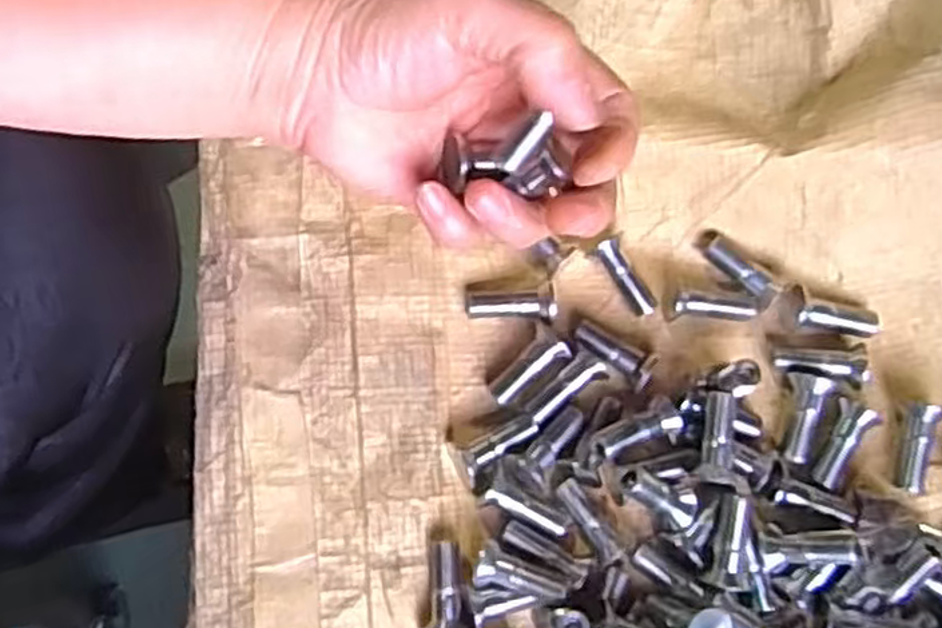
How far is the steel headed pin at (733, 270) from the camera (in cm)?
38.8
